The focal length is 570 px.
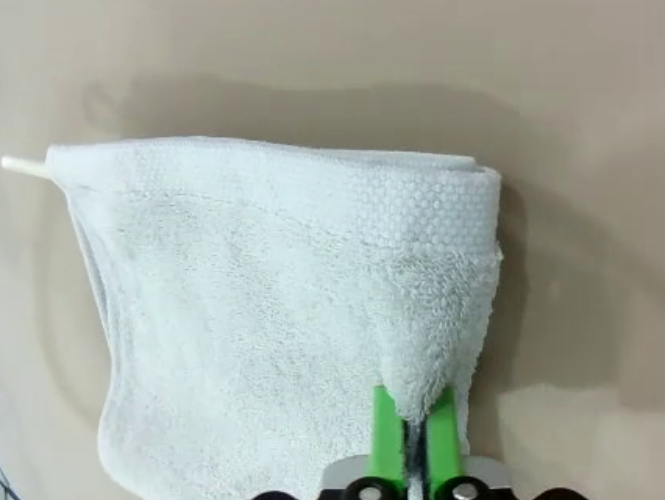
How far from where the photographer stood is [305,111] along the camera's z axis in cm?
17.4

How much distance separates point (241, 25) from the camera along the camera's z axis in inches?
7.09

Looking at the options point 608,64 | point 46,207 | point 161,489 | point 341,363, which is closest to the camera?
point 608,64

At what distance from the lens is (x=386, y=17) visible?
148 mm

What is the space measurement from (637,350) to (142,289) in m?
0.18

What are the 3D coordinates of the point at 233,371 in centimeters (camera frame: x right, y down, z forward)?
(-3.6, 4.3, 20.0)

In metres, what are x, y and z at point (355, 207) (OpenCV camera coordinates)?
(0.006, -0.011, 0.142)

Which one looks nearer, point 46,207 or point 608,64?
point 608,64

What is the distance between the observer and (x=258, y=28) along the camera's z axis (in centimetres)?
17.6

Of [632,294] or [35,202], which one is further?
[35,202]

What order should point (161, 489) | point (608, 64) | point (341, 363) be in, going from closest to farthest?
point (608, 64) < point (341, 363) < point (161, 489)

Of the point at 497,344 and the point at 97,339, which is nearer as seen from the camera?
the point at 497,344

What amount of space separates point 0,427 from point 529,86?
2.174ft

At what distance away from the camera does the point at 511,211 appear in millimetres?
142

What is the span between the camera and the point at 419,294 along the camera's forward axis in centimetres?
13.7

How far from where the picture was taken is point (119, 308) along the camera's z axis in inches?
9.19

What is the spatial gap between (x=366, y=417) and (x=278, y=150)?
0.08 metres

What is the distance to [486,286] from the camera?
13.6 centimetres

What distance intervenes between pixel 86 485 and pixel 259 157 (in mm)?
392

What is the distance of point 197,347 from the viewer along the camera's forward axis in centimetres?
20.8

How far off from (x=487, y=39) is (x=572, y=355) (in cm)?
8.7

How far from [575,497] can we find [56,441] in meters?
0.45

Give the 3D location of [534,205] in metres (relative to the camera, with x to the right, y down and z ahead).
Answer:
(0.051, -0.012, 0.138)
